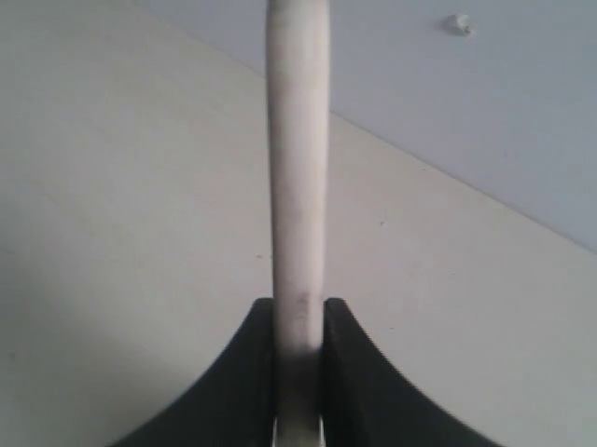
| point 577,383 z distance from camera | 11.1in. |
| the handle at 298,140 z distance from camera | 3.0in. |
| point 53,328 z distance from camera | 9.2in. |
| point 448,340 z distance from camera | 11.2in. |
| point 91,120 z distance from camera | 14.7in. |
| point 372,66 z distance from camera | 17.9in. |
